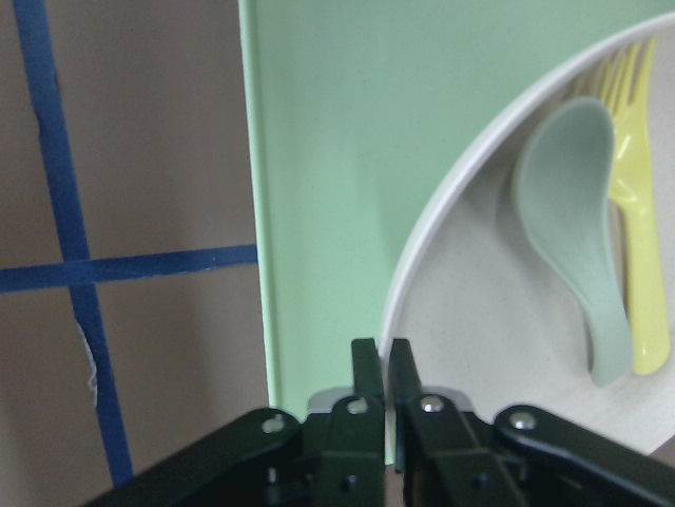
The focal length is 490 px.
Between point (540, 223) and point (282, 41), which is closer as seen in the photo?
point (540, 223)

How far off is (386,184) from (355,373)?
11.1 cm

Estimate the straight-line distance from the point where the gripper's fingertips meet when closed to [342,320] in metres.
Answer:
0.077

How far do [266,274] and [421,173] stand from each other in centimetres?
8.3

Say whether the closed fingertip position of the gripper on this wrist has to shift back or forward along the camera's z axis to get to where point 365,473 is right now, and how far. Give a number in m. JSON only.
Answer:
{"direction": "back", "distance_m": 0.075}

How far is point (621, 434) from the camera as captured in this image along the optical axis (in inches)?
8.10

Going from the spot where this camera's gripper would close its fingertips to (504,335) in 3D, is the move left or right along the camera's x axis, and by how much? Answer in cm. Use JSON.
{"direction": "right", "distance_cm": 4.8}

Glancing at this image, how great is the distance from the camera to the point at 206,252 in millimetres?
210

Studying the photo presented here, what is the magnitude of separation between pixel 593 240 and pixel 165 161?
16.4 cm

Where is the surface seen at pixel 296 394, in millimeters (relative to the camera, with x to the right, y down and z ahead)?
(-24, 69, 239)

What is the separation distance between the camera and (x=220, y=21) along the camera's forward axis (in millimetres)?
186

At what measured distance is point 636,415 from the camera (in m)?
0.208

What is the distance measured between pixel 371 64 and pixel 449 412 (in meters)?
0.148

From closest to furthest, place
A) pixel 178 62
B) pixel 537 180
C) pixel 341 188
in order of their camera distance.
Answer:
pixel 537 180, pixel 178 62, pixel 341 188

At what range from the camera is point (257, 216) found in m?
0.206

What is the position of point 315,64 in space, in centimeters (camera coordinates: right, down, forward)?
(-1.2, -7.5, 19.9)

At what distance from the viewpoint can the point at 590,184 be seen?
0.545 ft

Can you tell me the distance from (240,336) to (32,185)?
10.3 cm

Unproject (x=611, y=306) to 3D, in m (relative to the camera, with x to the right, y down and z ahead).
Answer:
(0.101, 0.021, 0.187)

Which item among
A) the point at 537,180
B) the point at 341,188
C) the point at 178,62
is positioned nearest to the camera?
the point at 537,180

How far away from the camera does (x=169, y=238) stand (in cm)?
20.4

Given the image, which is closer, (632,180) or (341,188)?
(632,180)

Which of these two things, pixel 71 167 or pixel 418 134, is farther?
pixel 418 134

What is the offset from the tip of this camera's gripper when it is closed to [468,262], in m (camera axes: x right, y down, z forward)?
(0.031, -0.035, 0.010)

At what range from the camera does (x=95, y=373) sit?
21.2 centimetres

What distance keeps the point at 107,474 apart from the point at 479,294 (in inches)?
7.44

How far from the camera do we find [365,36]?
0.658ft
